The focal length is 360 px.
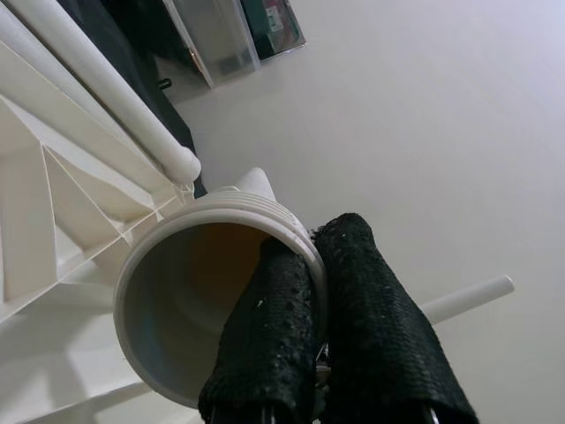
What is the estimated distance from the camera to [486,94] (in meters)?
0.85

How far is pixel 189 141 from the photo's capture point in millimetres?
851

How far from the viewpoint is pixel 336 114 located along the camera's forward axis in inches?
35.57

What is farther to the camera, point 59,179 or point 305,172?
point 305,172

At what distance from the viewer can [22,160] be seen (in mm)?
231

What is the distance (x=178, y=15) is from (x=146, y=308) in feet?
2.88

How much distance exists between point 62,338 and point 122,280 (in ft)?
0.49

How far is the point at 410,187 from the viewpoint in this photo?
82.0 centimetres

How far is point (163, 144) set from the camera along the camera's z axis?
49.0 cm

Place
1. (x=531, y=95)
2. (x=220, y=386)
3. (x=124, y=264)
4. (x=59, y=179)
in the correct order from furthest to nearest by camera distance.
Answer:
1. (x=531, y=95)
2. (x=59, y=179)
3. (x=124, y=264)
4. (x=220, y=386)

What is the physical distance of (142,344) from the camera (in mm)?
91

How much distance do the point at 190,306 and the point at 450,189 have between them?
2.624ft

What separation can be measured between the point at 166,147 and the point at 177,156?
0.03 metres

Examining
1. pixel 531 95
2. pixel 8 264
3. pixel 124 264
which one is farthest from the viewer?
pixel 531 95

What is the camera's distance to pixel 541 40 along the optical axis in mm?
888

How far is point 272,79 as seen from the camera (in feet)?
3.11

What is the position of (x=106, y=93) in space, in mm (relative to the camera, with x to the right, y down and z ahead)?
(-183, -122, 365)

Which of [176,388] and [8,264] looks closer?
[176,388]

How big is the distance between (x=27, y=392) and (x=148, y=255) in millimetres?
111

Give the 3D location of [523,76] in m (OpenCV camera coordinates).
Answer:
(0.574, -0.328, 0.862)

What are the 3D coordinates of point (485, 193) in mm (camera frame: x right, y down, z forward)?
(442, -43, 795)

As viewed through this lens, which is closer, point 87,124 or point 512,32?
point 87,124

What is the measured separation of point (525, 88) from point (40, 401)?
1.04 meters
